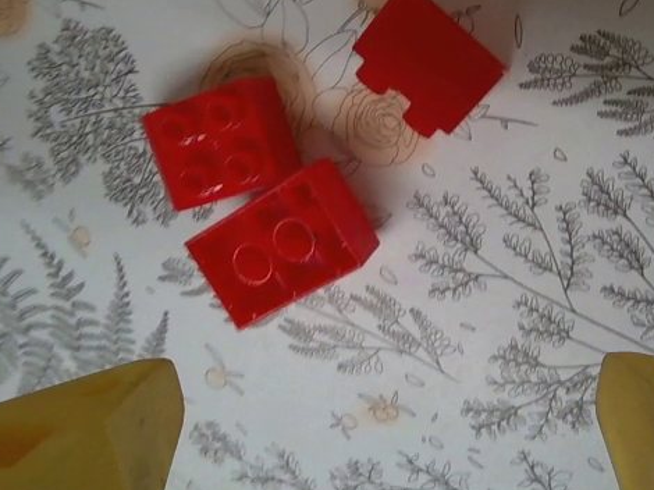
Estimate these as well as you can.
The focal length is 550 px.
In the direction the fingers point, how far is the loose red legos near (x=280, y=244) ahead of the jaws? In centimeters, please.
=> 6.4 cm
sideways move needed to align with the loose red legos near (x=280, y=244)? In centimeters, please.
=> left by 3.0 cm
